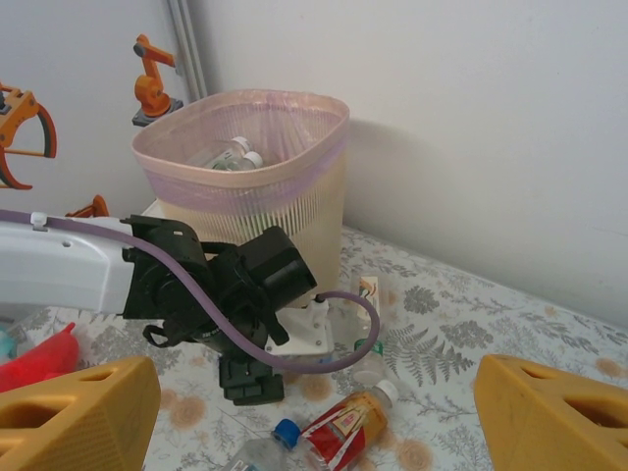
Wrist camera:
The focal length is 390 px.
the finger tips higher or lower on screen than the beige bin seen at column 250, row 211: Lower.
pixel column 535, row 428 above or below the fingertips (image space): Below.
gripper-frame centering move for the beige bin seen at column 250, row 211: 0.070 m to the left, 0.091 m down.
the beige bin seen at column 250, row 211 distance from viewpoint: 0.420 m.
